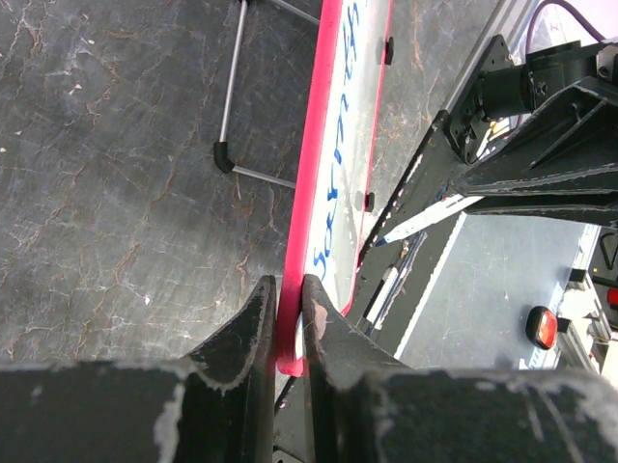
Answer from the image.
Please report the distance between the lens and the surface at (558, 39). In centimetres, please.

74.3 centimetres

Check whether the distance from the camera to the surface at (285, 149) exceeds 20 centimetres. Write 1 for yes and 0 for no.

1

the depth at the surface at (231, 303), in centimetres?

34.5 centimetres

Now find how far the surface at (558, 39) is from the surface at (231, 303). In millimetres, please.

753 millimetres

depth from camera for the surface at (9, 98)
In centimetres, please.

24.1 centimetres

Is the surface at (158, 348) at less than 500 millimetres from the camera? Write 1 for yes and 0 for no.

1

